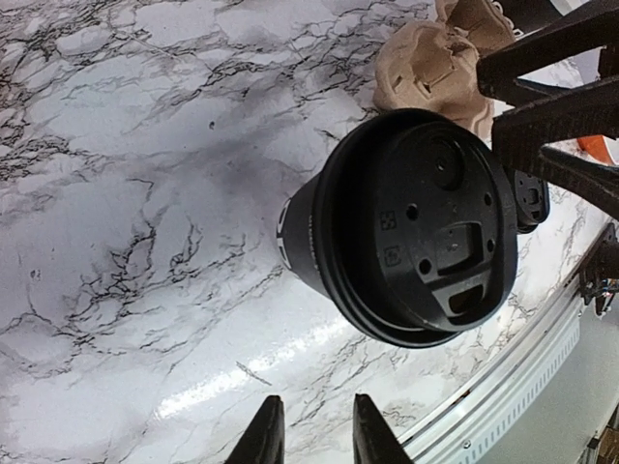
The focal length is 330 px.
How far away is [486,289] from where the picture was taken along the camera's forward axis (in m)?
0.103

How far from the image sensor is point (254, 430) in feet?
0.235

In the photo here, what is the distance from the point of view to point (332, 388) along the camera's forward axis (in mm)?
215

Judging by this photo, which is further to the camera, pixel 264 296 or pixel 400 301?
pixel 264 296

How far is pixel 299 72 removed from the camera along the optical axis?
0.690 ft

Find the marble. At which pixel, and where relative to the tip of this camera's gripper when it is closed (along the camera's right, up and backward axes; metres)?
(314, 440), offset (-0.001, -0.096, -0.116)

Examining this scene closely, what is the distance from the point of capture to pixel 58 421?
0.143m

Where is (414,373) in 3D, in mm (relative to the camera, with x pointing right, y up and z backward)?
(81, -110, -243)

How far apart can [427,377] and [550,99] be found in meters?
0.239

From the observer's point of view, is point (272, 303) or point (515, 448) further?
point (515, 448)

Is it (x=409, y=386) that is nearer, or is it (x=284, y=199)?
(x=284, y=199)

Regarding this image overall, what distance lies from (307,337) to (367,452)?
14.3 centimetres

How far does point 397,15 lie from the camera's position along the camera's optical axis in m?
0.247

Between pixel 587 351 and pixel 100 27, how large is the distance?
0.734m

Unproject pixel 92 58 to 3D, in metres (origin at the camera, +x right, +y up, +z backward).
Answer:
(-0.145, 0.117, -0.156)

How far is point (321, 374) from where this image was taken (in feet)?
0.696

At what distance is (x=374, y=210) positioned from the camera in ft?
0.287

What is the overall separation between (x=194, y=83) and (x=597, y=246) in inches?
23.15
